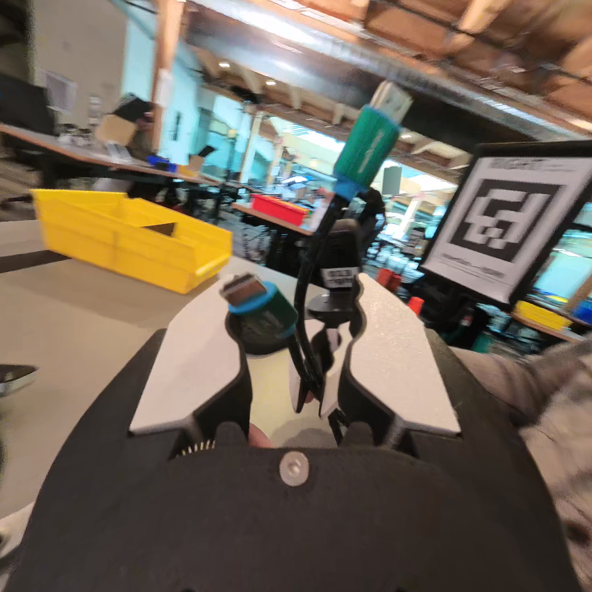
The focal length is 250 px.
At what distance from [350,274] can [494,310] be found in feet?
11.60

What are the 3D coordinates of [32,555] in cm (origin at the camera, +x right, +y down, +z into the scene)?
(-4.4, 4.4, 4.2)

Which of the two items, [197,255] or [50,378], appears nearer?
[50,378]

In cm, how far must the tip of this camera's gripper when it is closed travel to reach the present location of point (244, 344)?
27.0

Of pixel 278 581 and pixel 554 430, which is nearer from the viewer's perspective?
pixel 278 581

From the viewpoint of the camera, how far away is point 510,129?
361.3 cm

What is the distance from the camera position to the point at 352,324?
0.10m

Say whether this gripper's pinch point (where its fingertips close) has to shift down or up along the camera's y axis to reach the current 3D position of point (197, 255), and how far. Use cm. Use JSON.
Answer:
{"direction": "up", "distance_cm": 9.4}

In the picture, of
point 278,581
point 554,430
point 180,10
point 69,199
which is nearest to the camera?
point 278,581

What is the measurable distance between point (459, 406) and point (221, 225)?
5.04 meters

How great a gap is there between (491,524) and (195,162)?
13.377 ft

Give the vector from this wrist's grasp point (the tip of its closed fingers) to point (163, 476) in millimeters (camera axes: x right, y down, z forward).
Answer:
(-26, 45, -95)

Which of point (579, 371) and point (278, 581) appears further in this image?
point (579, 371)

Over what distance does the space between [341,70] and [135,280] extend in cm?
452.3

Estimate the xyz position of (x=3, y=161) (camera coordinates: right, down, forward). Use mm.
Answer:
(-4269, -1962, 3622)

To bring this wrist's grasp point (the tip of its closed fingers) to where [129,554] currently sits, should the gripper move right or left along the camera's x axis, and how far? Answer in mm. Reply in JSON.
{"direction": "left", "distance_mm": 27}

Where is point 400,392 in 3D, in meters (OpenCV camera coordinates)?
(0.028, 0.026, 0.067)

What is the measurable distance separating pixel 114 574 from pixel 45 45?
8.61 metres

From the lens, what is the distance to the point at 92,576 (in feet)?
0.12

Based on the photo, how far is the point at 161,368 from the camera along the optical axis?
7.4 cm

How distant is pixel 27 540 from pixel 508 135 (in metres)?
5.36

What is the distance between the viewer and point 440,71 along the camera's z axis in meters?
2.98

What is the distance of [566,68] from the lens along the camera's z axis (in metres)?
2.85

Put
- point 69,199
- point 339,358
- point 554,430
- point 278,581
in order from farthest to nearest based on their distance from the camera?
point 69,199
point 554,430
point 339,358
point 278,581

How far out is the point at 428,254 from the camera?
657mm

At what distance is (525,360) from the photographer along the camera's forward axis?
14.45 inches

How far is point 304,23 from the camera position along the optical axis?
2.91 m
